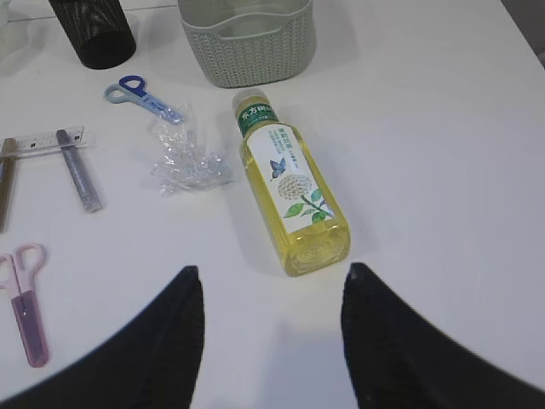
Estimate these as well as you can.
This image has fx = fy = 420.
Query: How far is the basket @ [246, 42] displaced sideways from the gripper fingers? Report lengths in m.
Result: Left 0.018 m
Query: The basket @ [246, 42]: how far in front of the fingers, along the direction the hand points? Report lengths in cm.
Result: 38.2 cm
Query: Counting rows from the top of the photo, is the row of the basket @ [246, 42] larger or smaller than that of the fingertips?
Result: Smaller
